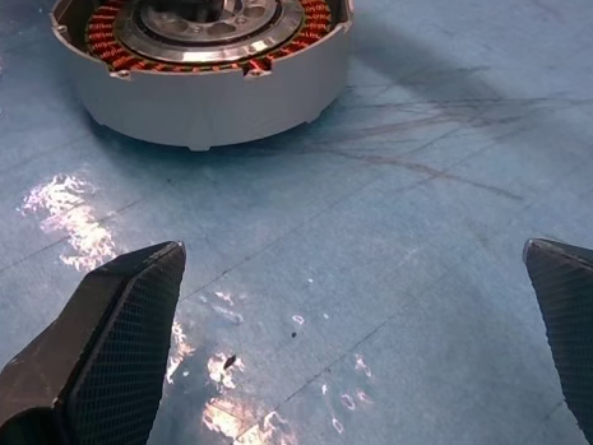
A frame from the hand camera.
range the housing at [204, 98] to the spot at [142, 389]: 8.6 centimetres
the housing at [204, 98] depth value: 14.0 centimetres
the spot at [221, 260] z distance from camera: 13.8 centimetres
